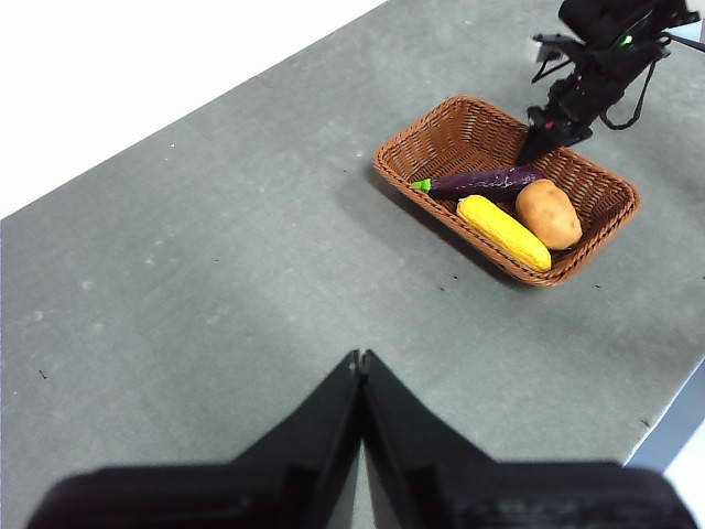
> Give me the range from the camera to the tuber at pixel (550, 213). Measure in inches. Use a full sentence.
The range from the camera to the tuber at pixel (550, 213) is 23.3 in.
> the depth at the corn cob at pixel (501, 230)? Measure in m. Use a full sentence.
From the viewpoint of this photo, the corn cob at pixel (501, 230) is 0.587 m away.
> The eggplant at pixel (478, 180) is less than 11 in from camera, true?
Nope.
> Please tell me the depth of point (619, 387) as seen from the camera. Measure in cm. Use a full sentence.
In this image, the depth of point (619, 387) is roughly 52.7 cm.
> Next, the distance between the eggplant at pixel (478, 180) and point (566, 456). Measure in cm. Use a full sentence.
The real-world distance between the eggplant at pixel (478, 180) and point (566, 456) is approximately 34.2 cm.
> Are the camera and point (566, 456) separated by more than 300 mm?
Yep.
